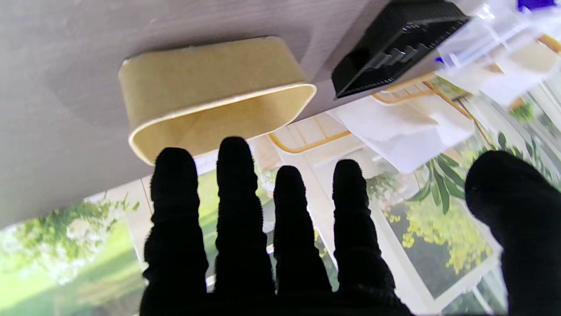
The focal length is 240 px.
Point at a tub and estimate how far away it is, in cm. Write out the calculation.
Location: (210, 92)
Edge pixels: (127, 113), (305, 78)
Span in pixels = sqrt((305 - 127)**2 + (113 - 78)**2) = 181 px
True span ~ 14.2 cm
Depth = focal length * true span / span in pixels = 240 * 14.2 / 181 = 18.8 cm
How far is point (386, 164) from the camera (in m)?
0.518
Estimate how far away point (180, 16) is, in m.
0.161
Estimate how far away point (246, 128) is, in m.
0.306
